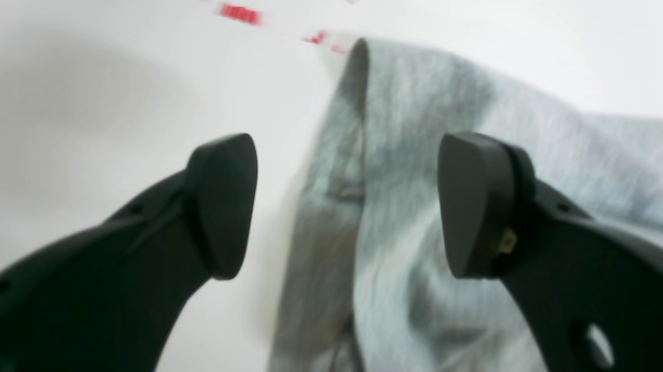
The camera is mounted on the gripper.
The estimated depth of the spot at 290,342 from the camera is 19.3 cm.
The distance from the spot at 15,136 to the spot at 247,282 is 14.4 cm.
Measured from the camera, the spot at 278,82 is 20.1 cm away.
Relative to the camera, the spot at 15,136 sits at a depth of 18.9 cm.
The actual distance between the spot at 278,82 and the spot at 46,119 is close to 12.4 cm.
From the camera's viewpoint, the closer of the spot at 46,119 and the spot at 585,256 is the spot at 585,256.
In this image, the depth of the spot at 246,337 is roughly 19.4 cm.
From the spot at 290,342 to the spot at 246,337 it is 2.4 cm.
